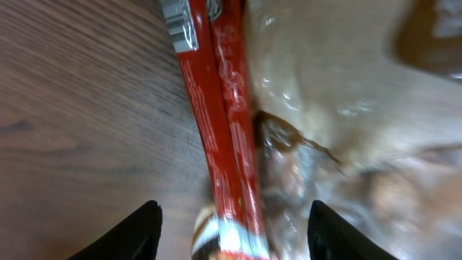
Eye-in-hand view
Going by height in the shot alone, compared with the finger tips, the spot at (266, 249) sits lower.
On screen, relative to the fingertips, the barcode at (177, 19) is higher.
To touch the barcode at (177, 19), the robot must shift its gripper 1.8 centimeters to the left, 7.1 centimeters up and 1.6 centimeters forward.
